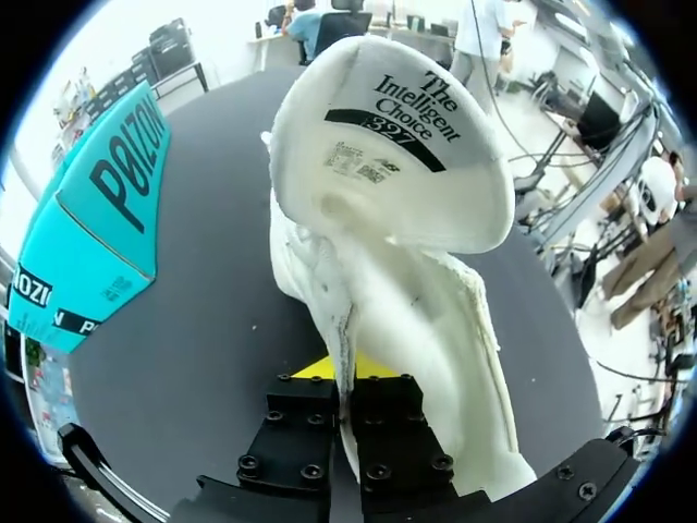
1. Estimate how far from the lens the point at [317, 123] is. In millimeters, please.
65
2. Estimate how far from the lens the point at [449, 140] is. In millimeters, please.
62
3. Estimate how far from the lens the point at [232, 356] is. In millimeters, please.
162
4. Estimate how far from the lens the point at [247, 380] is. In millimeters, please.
155
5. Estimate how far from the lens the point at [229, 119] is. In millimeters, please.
326
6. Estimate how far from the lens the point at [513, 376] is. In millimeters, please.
154
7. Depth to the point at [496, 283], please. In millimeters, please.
193
